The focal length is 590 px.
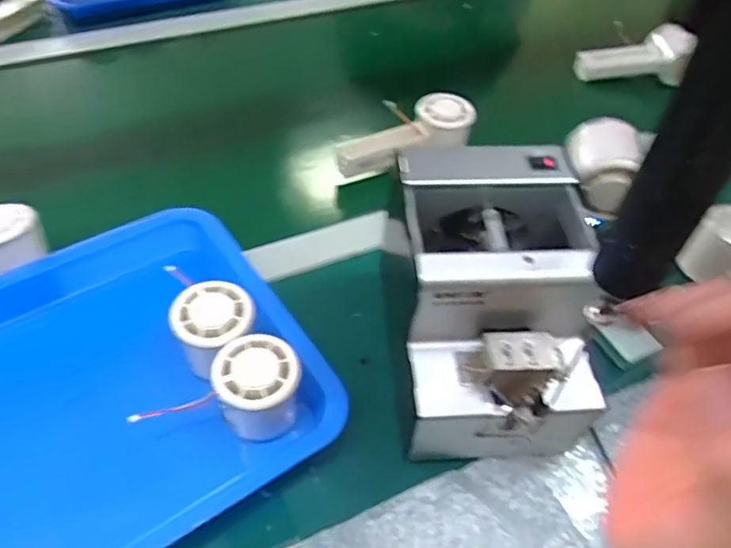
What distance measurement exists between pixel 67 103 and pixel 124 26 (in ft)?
2.14

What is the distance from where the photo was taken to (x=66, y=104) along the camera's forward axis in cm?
138.4

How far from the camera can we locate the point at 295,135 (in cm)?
165.8

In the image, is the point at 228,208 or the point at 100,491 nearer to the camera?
the point at 100,491

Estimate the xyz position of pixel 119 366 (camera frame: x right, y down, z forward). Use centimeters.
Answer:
(-19.4, 7.3, 46.4)

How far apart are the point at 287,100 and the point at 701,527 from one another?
1512 millimetres

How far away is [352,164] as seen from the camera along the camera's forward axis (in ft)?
1.92

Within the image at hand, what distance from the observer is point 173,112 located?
4.931 ft

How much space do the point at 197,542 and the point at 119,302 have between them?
200 mm

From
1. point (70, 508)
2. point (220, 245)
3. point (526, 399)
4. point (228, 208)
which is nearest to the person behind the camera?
point (526, 399)

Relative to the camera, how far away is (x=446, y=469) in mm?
423

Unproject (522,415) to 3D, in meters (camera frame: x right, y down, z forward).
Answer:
(0.102, 0.092, 0.383)

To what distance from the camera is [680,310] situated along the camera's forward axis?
0.640ft

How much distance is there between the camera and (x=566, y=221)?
0.41 m

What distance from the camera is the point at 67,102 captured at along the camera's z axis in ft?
4.53

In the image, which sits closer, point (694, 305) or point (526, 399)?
point (694, 305)

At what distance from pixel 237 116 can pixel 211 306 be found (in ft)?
4.05

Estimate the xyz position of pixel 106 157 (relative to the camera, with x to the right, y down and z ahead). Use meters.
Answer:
(-0.667, -0.301, 1.516)

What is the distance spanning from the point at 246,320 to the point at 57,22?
23.77 inches

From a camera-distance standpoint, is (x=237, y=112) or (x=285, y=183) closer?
(x=237, y=112)

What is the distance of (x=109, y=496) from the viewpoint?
0.43 meters

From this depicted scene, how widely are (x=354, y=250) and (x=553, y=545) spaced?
0.29m

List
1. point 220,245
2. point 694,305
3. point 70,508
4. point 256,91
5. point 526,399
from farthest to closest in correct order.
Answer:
point 256,91 > point 220,245 > point 70,508 > point 526,399 > point 694,305
